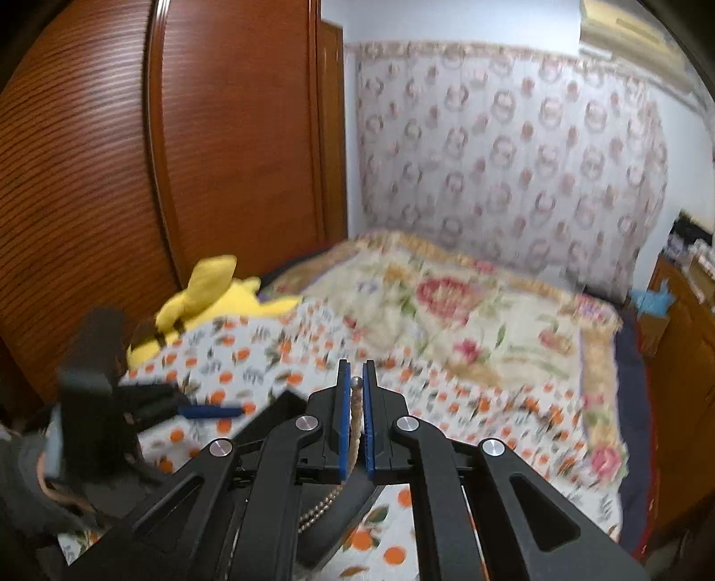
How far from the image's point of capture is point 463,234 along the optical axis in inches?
73.02

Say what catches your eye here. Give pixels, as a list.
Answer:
- pearl necklace (355, 423)

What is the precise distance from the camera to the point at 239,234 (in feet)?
3.046

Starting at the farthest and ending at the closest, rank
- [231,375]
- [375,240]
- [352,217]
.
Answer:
[352,217], [375,240], [231,375]

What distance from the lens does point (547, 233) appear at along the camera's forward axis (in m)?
1.472

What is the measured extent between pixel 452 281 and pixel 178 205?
104.3 centimetres

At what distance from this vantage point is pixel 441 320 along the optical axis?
0.874 m

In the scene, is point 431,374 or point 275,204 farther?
point 275,204

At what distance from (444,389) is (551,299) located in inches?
28.75

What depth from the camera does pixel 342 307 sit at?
2.999 feet

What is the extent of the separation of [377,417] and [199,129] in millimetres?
942

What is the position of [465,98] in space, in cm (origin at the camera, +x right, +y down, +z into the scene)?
(72.2, -133.3, 134.0)

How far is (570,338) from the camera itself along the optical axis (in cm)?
74.8

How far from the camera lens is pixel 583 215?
1249 mm

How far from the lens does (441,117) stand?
4.919 ft

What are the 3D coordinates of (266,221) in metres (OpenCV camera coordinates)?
(-0.355, -0.316, 1.014)

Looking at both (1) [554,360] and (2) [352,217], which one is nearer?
(1) [554,360]

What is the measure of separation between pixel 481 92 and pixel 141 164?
6.128 ft
